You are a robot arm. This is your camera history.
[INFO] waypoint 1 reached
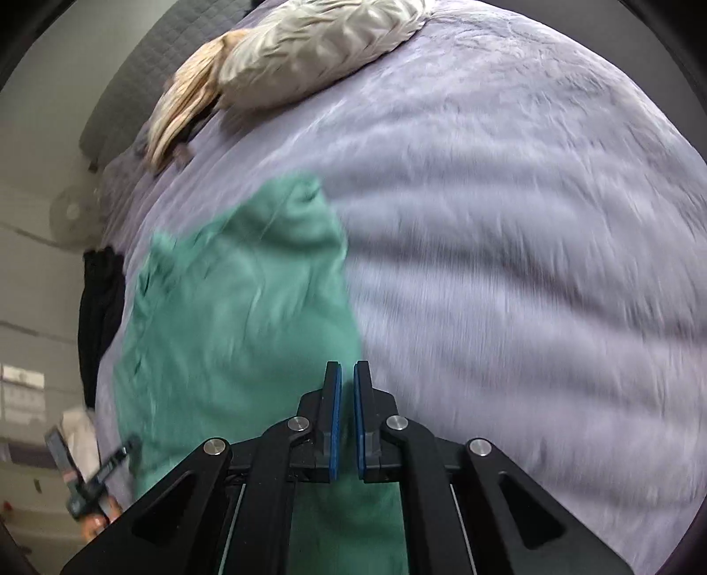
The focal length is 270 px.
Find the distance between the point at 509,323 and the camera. About 11.5 cm.
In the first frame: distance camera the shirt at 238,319 About 20.2 cm.
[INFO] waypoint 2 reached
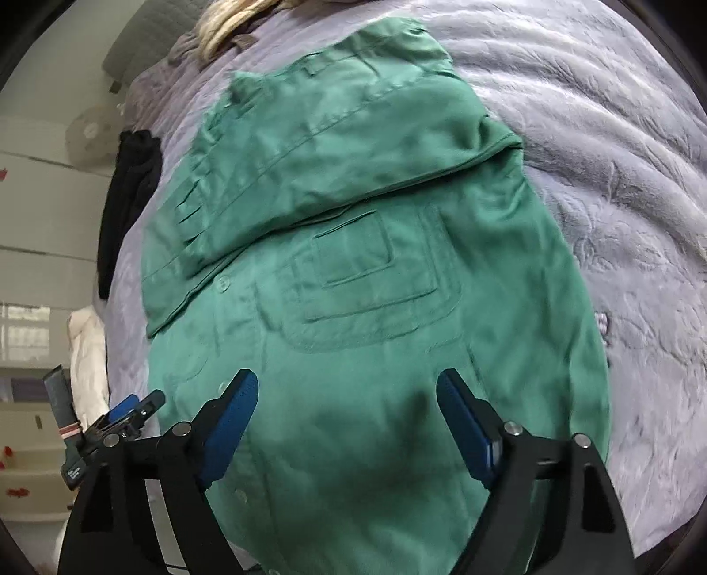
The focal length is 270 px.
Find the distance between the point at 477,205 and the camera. About 14.4 cm.
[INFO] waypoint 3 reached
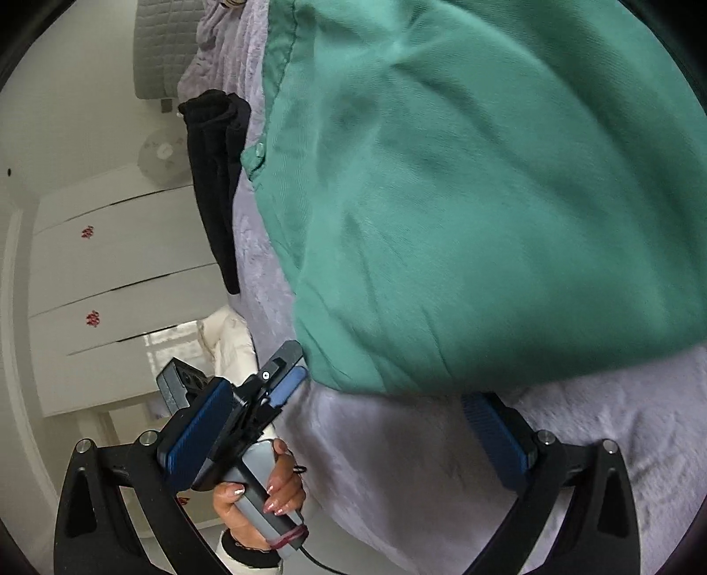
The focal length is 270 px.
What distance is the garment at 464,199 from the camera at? About 8.4 cm.
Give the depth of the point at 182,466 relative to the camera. About 6.5 cm.
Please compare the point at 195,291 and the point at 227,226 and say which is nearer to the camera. The point at 227,226.
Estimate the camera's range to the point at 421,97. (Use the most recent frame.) About 7.9 cm.
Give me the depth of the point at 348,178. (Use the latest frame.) About 13.8 cm.
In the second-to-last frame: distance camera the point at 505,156 About 13.5 cm.
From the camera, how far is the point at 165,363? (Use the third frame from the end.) About 25.9 cm.
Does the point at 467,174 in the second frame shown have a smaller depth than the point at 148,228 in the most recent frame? Yep.
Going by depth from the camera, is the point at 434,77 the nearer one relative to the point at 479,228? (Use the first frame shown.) Nope.
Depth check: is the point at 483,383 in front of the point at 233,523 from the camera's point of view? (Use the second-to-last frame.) Yep.
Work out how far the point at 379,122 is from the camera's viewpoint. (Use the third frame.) About 10.3 cm.
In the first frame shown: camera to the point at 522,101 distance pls About 12.8 cm.
